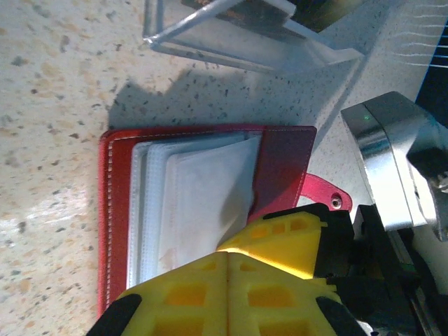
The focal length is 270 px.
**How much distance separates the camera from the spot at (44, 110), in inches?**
3.3 inches.

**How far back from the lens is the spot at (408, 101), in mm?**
98 millimetres.

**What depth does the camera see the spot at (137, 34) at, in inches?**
3.8 inches.

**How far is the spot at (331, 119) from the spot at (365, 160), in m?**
0.183 metres.

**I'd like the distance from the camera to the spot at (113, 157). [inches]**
4.0 inches.

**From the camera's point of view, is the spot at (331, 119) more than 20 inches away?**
No.

